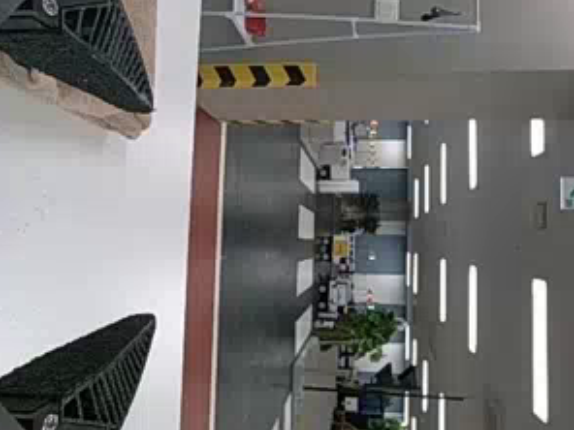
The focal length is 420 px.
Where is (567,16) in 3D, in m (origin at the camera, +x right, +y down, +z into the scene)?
(1.377, -0.979, 1.945)

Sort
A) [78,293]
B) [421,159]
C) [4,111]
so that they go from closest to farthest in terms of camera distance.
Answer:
[4,111] → [78,293] → [421,159]

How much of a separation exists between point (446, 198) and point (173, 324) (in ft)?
27.912

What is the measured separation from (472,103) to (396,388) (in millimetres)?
5063

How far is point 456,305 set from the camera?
730.0 centimetres

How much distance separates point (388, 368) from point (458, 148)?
162.93 inches

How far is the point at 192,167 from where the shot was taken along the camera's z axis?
2786 millimetres

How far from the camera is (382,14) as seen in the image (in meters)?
2.123

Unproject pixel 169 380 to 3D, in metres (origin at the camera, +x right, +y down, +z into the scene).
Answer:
(-0.164, 0.234, 0.609)

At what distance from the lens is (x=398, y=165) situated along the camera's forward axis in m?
12.200

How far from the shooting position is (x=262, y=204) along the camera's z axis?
4.547 meters

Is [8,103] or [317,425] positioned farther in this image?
[317,425]

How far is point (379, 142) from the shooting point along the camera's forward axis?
12.105 m

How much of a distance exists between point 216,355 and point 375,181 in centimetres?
1004.7

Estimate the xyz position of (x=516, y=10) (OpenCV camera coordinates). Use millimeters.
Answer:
(1145, -1021, 1993)

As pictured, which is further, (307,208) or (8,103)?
(307,208)

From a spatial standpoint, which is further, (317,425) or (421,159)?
(421,159)

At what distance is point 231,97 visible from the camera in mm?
2525

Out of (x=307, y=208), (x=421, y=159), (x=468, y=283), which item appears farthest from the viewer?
(x=421, y=159)

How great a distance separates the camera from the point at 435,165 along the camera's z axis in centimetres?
969.2

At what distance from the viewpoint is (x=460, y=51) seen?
2.034 metres

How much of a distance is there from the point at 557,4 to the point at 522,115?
76.3cm

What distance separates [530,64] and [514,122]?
2.910 m
